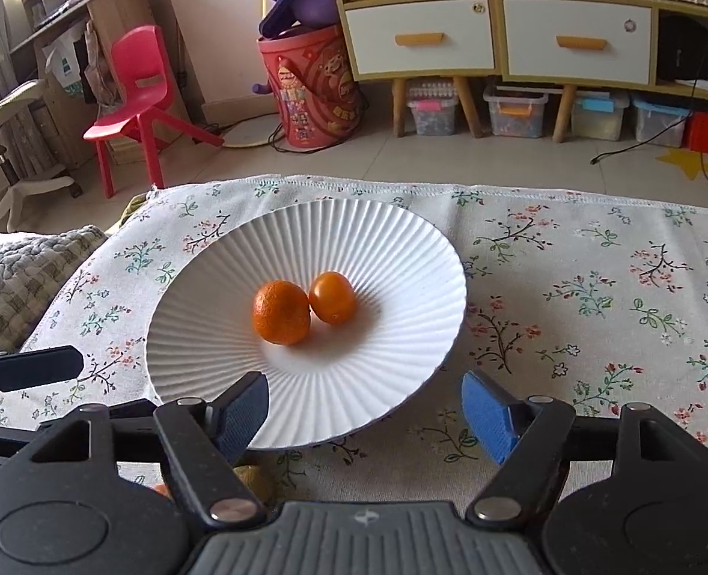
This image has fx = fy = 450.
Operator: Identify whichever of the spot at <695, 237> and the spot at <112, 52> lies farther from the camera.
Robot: spot at <112, 52>
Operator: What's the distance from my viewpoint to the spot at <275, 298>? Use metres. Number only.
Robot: 0.274
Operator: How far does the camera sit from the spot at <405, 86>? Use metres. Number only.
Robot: 1.100
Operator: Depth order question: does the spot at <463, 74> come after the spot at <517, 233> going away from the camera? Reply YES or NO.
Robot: YES.
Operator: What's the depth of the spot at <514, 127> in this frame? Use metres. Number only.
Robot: 1.073
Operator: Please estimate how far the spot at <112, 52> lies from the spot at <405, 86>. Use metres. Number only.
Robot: 1.004
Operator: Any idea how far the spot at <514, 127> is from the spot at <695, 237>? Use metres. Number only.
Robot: 0.875
